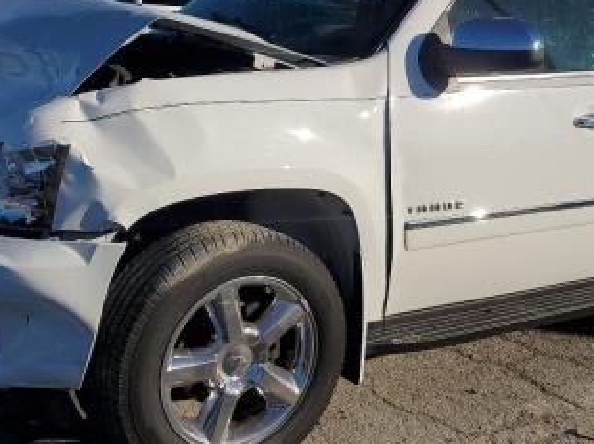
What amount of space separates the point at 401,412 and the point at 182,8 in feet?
6.75

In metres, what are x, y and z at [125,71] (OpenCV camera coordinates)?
(-0.56, -0.50, 3.52)

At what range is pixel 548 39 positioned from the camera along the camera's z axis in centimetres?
412

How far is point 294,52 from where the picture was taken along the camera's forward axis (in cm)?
378

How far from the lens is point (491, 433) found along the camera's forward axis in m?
3.96

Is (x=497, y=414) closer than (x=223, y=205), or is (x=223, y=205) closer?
(x=223, y=205)

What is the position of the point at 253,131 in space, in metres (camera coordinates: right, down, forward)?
(-0.13, -0.29, 3.32)

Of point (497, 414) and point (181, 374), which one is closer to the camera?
point (181, 374)

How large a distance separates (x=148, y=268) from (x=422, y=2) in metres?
1.45

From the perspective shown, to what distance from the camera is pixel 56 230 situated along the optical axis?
310 cm

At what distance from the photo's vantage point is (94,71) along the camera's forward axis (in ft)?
10.8

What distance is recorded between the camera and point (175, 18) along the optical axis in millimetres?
3382

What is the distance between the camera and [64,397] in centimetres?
335

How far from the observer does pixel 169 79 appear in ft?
10.7

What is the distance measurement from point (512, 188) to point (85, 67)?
1631mm

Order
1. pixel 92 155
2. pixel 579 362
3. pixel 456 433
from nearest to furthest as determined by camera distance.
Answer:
pixel 92 155 → pixel 456 433 → pixel 579 362

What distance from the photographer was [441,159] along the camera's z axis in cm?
371

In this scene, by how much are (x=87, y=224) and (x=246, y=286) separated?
0.59 m

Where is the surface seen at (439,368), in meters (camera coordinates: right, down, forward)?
(0.64, 0.65, 4.64)

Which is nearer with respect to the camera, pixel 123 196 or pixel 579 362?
pixel 123 196

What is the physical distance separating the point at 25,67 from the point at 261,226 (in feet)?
2.94

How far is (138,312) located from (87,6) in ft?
3.69

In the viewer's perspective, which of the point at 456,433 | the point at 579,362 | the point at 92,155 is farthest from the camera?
the point at 579,362
